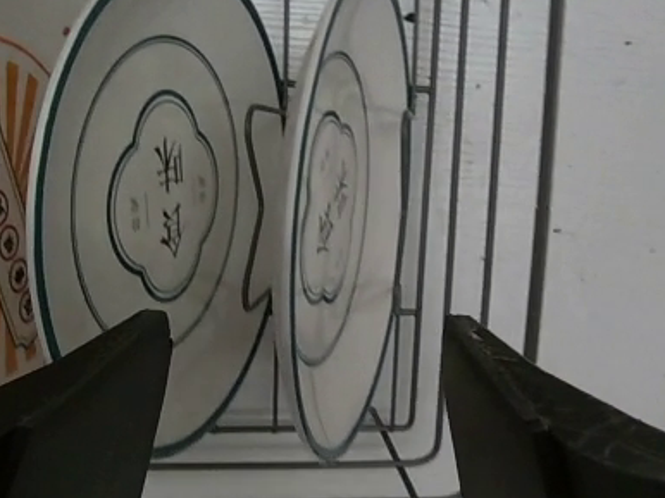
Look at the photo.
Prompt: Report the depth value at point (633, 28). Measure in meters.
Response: Roughly 0.353 m.

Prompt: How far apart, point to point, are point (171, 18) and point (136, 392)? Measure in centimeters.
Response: Roughly 14.8 cm.

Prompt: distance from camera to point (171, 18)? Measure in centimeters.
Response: Roughly 22.9 cm.

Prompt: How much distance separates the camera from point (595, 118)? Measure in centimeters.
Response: Roughly 35.8 cm.

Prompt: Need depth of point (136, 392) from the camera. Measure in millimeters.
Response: Roughly 127 mm.

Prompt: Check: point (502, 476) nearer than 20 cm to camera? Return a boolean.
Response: True

